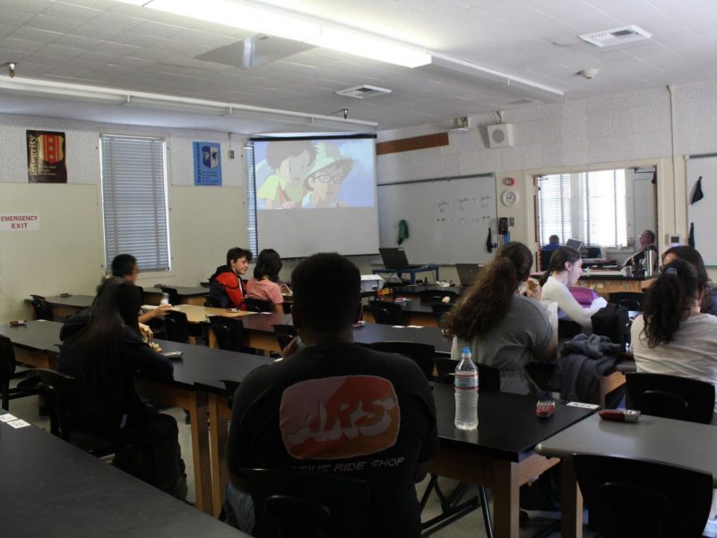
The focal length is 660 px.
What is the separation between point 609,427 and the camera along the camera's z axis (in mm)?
2126

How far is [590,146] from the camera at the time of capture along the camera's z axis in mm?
8231

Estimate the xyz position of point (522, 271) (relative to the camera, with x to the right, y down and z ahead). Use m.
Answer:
(0.83, 0.01, 3.32)

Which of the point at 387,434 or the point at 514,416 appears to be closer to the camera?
the point at 387,434

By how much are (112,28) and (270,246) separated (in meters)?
5.20

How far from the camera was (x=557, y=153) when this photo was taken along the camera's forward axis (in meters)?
8.53

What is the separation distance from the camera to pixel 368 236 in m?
10.2

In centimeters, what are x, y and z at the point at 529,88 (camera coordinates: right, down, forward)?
(190, -201, 731)

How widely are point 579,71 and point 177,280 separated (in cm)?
579

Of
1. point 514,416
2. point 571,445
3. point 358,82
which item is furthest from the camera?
point 358,82

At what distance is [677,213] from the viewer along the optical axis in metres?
7.66

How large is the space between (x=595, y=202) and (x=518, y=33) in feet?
21.0

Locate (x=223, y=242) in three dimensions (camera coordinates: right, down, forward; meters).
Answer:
(-1.98, -0.39, 9.64)

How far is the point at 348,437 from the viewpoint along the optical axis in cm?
154

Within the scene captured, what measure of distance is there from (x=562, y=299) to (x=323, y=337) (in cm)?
290

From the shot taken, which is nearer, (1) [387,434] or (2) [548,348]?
(1) [387,434]

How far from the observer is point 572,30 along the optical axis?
540 cm

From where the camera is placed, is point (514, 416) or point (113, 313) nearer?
point (514, 416)

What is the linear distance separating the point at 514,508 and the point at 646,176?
32.3 ft

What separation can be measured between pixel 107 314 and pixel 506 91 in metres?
5.88

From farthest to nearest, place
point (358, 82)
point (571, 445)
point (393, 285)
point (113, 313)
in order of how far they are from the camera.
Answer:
point (393, 285)
point (358, 82)
point (113, 313)
point (571, 445)

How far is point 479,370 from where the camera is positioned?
2859mm

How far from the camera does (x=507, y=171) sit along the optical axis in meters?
9.04
